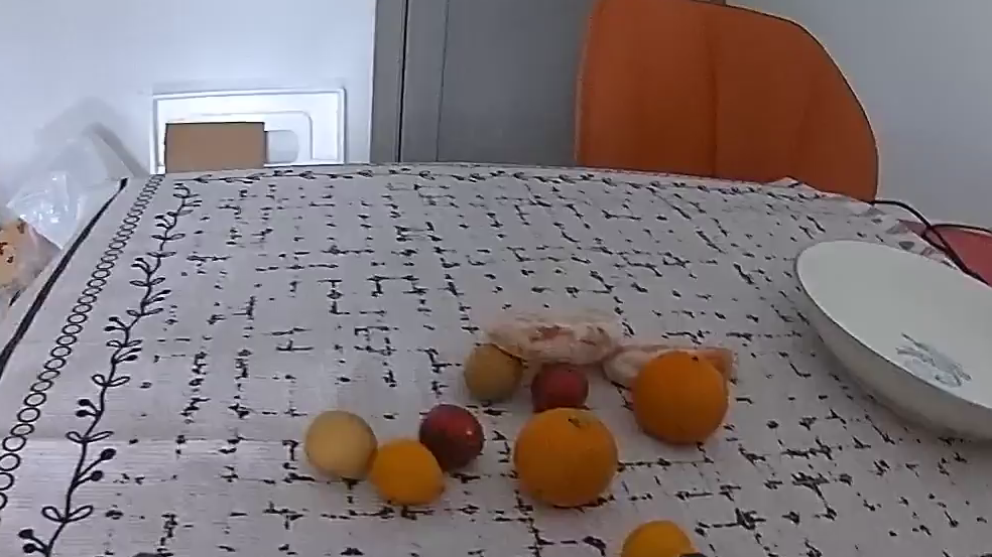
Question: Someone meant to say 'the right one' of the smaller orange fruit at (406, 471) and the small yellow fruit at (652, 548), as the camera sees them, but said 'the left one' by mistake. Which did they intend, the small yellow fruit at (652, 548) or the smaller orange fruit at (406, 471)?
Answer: the small yellow fruit

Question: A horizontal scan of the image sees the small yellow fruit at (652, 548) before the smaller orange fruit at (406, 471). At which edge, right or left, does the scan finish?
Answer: left

